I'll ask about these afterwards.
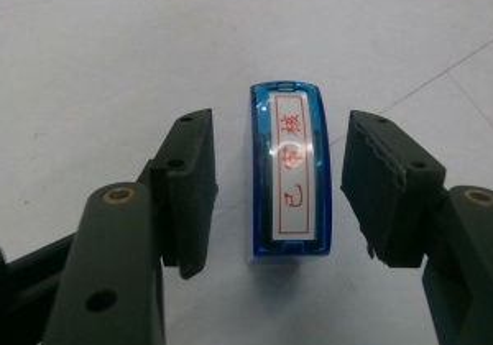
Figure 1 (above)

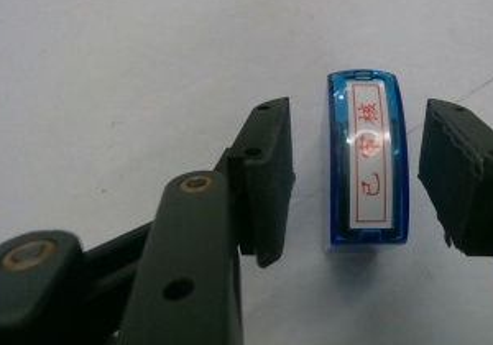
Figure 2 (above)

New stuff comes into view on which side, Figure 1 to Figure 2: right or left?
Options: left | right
left
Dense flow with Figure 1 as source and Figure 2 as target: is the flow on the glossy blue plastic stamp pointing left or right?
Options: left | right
right
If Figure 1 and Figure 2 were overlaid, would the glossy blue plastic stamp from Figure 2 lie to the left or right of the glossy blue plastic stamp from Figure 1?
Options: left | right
right
